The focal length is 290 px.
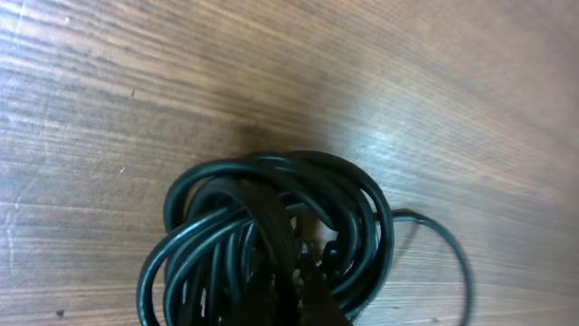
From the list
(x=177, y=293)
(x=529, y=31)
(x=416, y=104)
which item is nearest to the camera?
(x=177, y=293)

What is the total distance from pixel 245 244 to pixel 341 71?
0.09 m

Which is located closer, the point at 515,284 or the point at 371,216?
the point at 371,216

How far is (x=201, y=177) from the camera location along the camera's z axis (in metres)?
0.12

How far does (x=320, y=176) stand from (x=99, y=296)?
0.11 meters

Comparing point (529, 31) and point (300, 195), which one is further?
point (529, 31)

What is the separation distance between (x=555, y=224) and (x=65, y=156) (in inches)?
15.12

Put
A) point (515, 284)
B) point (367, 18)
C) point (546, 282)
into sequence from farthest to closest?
point (546, 282)
point (515, 284)
point (367, 18)

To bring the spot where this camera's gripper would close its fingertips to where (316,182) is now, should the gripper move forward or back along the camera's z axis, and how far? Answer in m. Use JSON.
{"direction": "forward", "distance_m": 0.020}

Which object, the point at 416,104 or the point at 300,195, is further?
the point at 416,104

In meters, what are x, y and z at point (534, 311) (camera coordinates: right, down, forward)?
(0.272, 0.165, 0.324)

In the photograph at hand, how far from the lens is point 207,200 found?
111 millimetres

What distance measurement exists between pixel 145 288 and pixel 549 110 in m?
0.29

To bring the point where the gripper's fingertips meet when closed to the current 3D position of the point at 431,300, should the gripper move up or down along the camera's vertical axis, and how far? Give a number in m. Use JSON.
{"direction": "down", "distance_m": 0.074}

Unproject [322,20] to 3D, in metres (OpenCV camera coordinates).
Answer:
(0.014, -0.063, 0.127)

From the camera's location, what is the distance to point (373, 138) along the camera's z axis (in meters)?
0.16

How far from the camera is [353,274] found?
0.429 feet

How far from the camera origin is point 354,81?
143mm

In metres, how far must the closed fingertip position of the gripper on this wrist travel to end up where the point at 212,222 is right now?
0.03

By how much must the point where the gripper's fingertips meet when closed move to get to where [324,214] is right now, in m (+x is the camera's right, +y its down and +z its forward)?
(0.015, -0.014, 0.022)

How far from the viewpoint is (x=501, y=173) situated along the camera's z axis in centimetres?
21.8

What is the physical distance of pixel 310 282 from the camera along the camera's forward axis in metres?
0.07

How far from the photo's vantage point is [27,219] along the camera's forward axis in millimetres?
104

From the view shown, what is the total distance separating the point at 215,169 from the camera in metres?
0.11

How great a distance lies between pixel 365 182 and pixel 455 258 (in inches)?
5.95

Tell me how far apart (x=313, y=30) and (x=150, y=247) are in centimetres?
11.7

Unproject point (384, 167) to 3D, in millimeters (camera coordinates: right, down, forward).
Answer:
(53, 2, 167)
